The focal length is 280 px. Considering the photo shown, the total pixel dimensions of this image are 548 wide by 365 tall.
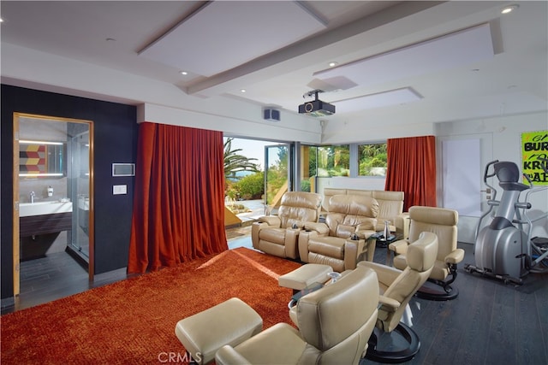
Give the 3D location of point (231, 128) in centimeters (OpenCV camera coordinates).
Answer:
(-76, -97, 502)

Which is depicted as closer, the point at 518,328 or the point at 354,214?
the point at 518,328

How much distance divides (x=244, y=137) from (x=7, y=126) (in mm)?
3409

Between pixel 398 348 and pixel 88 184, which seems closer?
pixel 398 348

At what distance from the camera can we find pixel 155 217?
4078mm

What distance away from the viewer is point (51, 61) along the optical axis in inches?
121

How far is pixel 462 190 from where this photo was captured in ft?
17.7

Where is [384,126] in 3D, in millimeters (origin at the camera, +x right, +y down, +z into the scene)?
(2401, -1233, 6094)

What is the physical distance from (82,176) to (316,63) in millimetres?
4030

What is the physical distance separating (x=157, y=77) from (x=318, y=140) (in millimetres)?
4257

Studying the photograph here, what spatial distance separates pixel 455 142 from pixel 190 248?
5.33 metres

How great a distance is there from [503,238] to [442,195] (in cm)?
218

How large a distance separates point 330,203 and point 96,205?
11.7 feet

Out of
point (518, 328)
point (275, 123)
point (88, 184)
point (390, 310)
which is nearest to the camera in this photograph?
point (390, 310)

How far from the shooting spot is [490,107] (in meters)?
4.89

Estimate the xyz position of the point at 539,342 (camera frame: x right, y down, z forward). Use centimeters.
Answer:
(221, 134, 233)

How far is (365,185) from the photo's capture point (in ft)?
22.2

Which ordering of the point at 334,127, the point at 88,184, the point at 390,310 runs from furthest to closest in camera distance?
the point at 334,127 → the point at 88,184 → the point at 390,310

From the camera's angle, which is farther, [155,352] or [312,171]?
[312,171]

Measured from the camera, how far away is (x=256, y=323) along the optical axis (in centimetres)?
187

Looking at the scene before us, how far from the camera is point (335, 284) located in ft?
4.15

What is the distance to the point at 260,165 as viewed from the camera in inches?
317

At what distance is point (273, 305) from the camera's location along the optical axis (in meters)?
2.99
